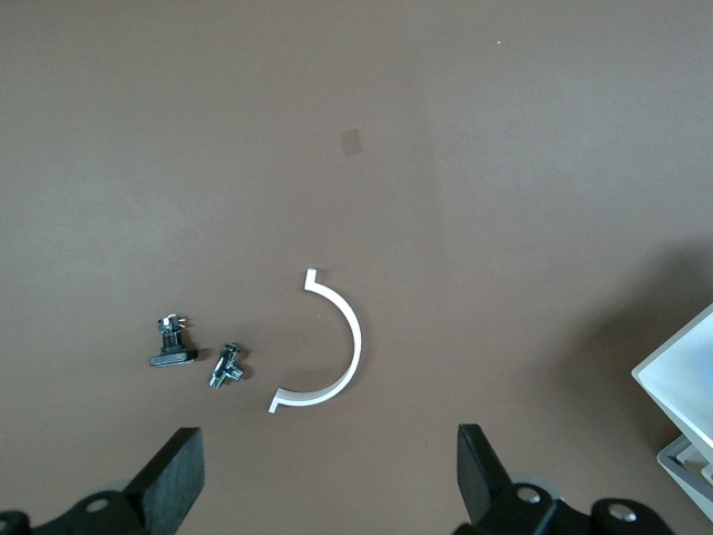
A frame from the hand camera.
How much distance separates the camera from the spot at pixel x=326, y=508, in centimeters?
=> 58.7 centimeters
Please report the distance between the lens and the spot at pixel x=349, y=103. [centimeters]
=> 53.2 centimeters
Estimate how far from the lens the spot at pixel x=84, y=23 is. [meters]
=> 0.536 meters
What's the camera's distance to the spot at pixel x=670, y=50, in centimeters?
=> 51.1 centimeters
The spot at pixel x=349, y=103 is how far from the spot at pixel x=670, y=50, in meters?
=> 0.387 meters
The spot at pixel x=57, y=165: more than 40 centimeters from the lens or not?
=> yep
